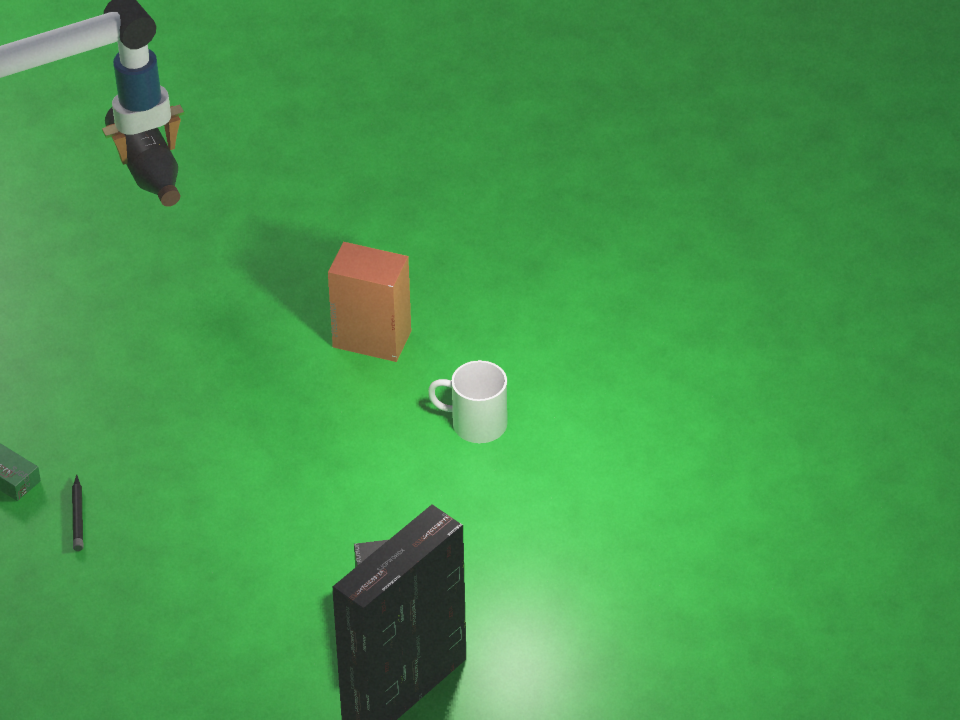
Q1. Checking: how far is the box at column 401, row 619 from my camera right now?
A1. Roughly 14.2 ft.

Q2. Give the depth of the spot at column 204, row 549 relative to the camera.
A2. Roughly 15.3 ft.

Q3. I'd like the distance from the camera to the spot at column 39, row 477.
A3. Roughly 15.6 ft.

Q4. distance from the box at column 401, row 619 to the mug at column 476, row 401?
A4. Roughly 1.7 ft.

